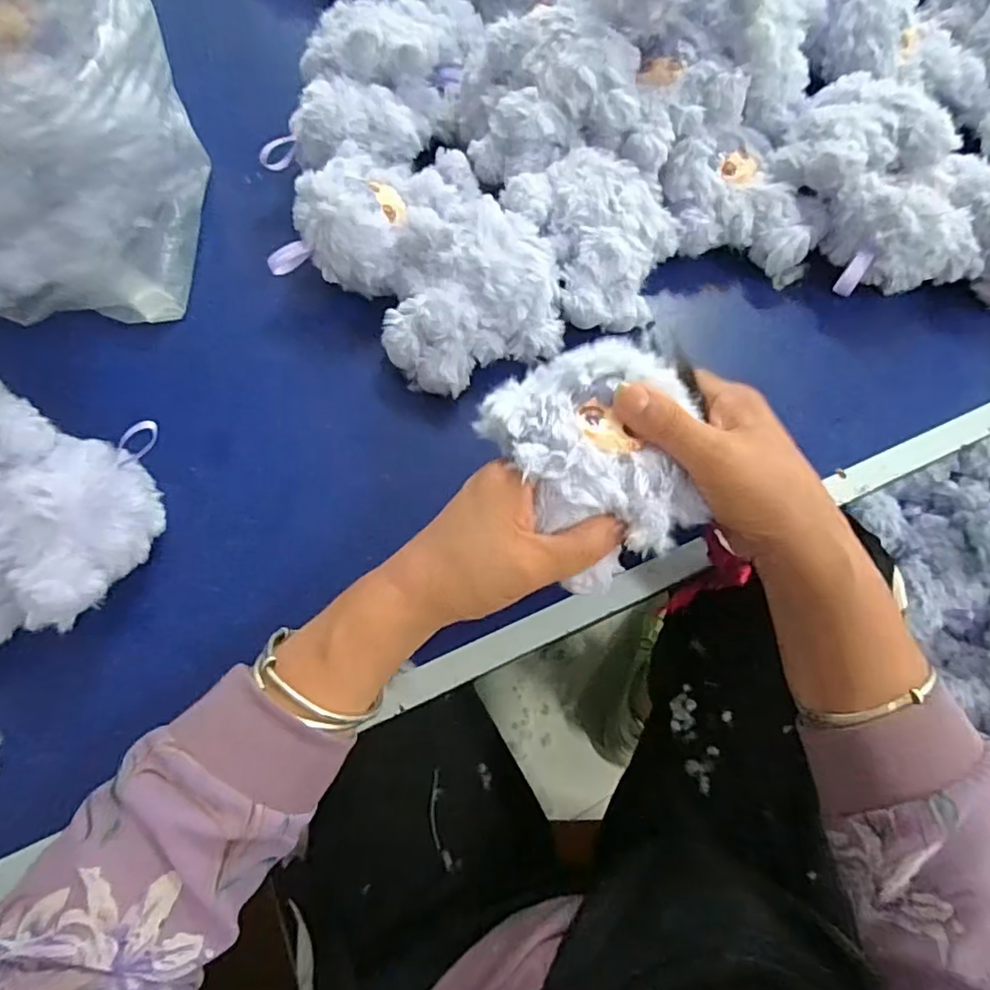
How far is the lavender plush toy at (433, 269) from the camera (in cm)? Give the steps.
Edges: (356, 148), (526, 362)
Physical size ≈ 18.9 cm
Apparent size = sqrt((526 - 356)^2 + (362 - 148)^2) = 273 px
Focal length ≈ 590 px
Depth = focal length * physical size / apparent size = 590 * 18.9 / 273 = 40.8 cm
